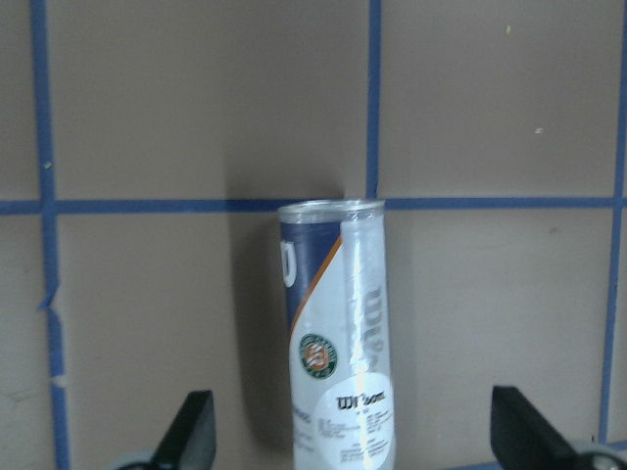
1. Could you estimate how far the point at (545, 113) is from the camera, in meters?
0.393 meters or so.
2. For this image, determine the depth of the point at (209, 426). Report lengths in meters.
That's 0.139 meters.
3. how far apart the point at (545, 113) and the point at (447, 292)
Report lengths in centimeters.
Somewhere around 17.8 centimeters.
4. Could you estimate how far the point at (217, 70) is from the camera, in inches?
12.9 inches.
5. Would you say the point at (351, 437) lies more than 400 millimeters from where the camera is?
No
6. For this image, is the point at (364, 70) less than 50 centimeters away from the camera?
Yes
